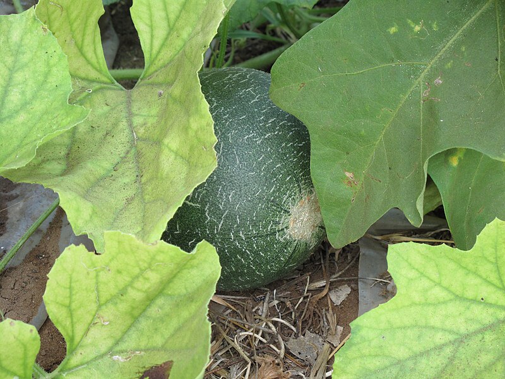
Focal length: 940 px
the dark green watermelon range from camera = 27.0 inches
